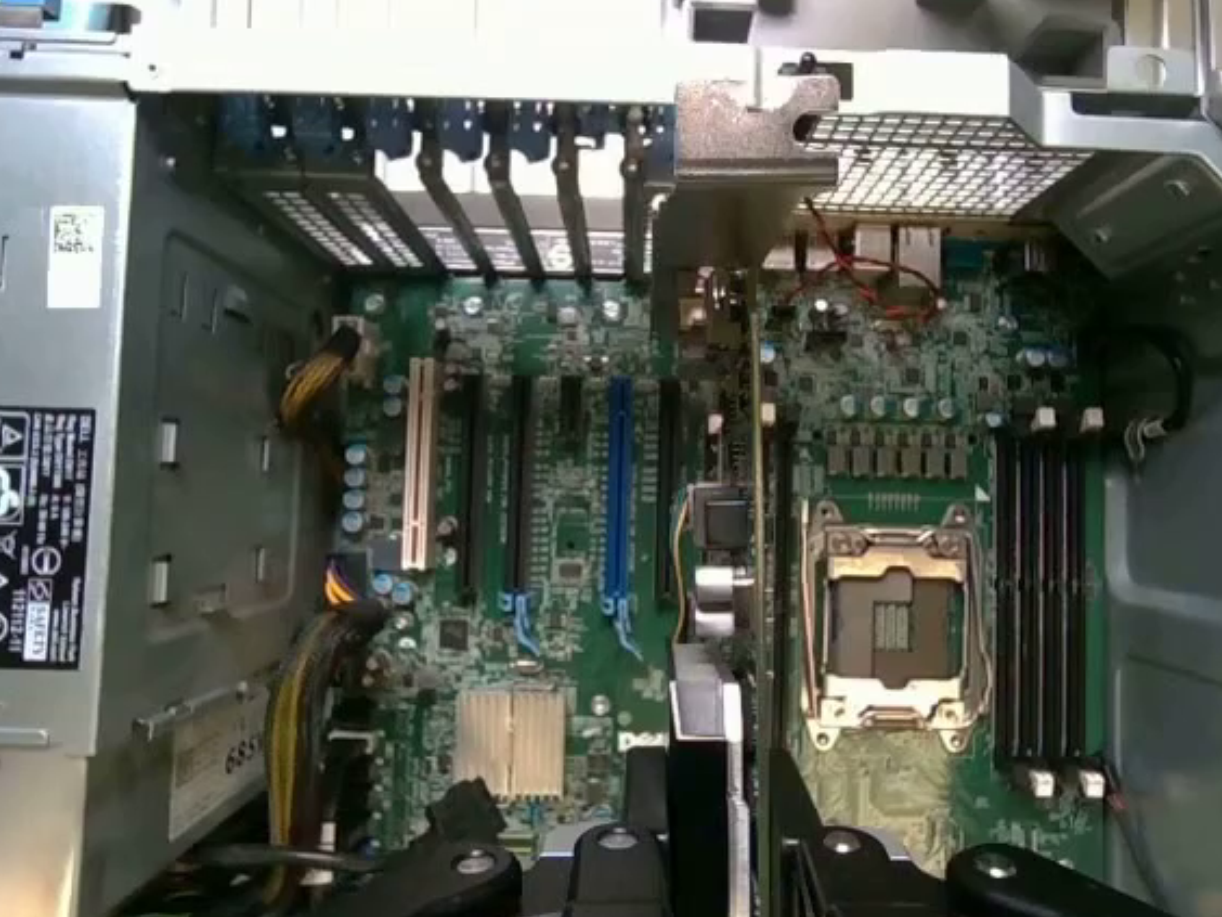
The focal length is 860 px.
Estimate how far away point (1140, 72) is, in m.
0.23
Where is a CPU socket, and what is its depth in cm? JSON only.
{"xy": [895, 655], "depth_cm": 35.4}
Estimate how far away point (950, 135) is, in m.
0.24
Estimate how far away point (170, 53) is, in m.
0.21
